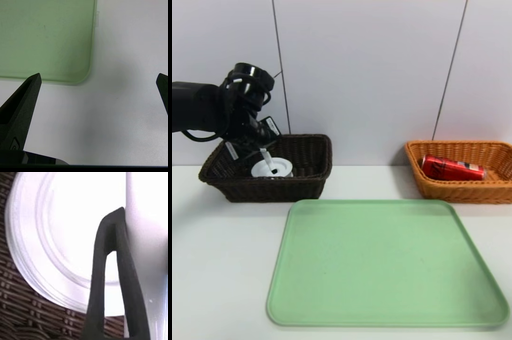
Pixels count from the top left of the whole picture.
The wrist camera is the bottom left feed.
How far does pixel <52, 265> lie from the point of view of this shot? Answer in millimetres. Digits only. 195
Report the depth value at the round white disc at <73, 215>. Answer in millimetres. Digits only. 210
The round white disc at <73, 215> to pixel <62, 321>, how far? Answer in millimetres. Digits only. 68
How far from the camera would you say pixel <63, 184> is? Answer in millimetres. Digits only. 204
